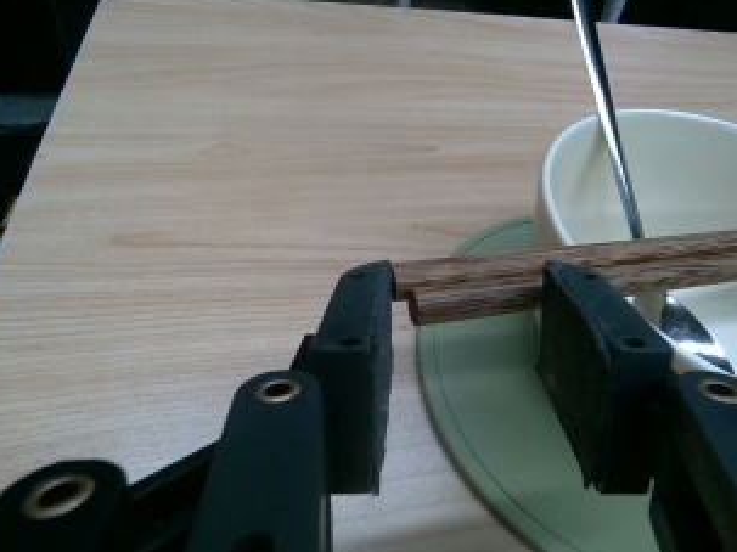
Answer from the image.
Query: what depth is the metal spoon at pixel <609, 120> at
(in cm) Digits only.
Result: 16.5
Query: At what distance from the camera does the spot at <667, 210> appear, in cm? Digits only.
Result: 19.1
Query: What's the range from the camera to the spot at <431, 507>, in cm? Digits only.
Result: 14.9
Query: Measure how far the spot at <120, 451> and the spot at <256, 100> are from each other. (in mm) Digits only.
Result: 189
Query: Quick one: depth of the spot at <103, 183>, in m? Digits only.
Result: 0.228
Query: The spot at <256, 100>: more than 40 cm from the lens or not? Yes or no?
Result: no
